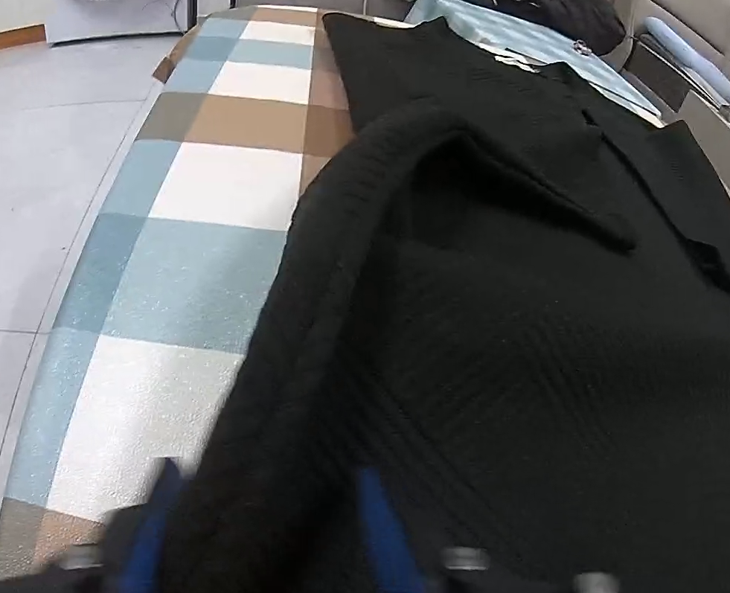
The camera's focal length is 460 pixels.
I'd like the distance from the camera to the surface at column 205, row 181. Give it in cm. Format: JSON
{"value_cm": 22.3}
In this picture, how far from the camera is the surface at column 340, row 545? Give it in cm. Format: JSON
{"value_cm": 10.6}
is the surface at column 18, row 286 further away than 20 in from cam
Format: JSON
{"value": true}
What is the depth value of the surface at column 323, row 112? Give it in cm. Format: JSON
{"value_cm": 29.7}
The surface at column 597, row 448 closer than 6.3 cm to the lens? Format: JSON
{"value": false}
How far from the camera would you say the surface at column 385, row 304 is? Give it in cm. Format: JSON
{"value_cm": 16.0}
